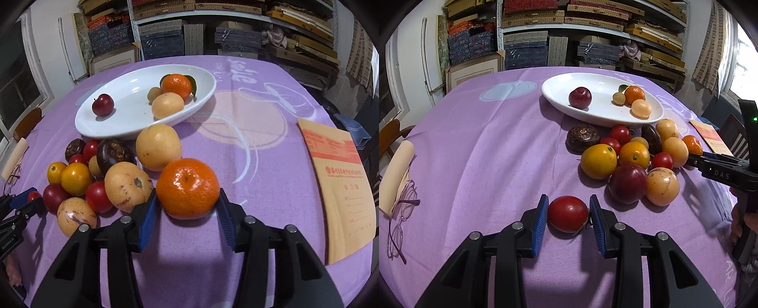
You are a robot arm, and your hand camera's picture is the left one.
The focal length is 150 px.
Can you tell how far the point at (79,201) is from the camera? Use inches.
Roughly 4.1 in from the viewpoint.

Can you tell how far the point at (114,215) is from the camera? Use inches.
Roughly 4.9 in from the viewpoint.

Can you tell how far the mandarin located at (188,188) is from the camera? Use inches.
Roughly 3.7 in from the viewpoint.

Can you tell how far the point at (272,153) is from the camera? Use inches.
Roughly 6.1 in from the viewpoint.

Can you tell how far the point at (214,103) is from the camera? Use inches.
Roughly 9.1 in from the viewpoint.

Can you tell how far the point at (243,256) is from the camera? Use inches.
Roughly 3.6 in from the viewpoint.

